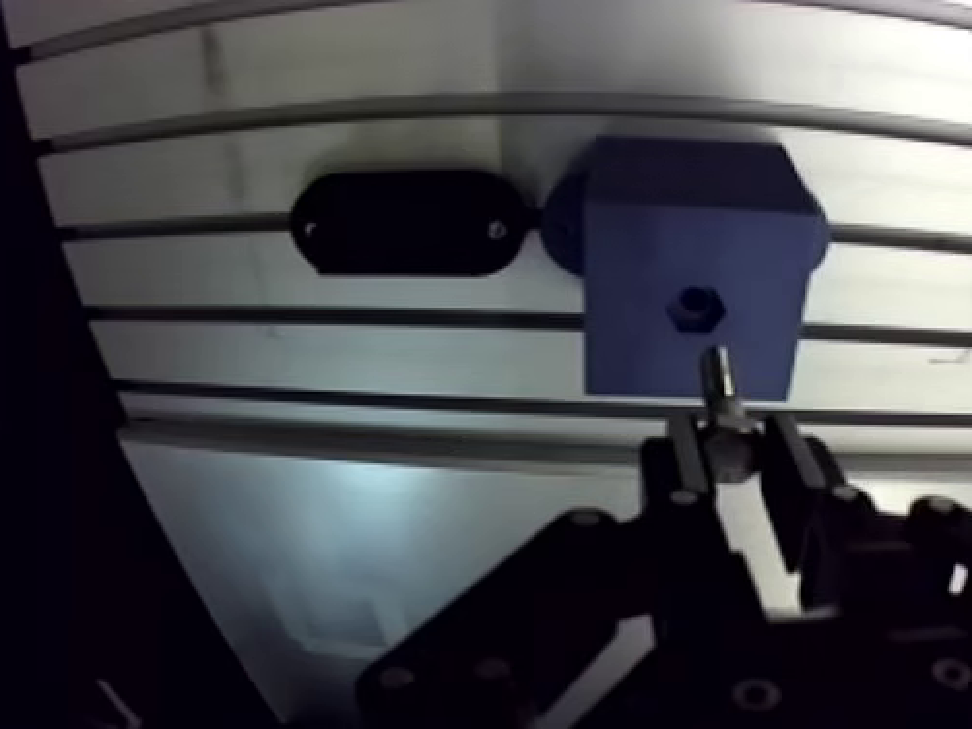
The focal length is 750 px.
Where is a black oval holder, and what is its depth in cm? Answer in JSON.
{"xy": [406, 220], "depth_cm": 29.4}
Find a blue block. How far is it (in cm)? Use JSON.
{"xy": [697, 262], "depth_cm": 23.7}
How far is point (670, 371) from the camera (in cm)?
26.2
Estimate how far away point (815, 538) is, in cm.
13.3
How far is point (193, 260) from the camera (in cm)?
32.5
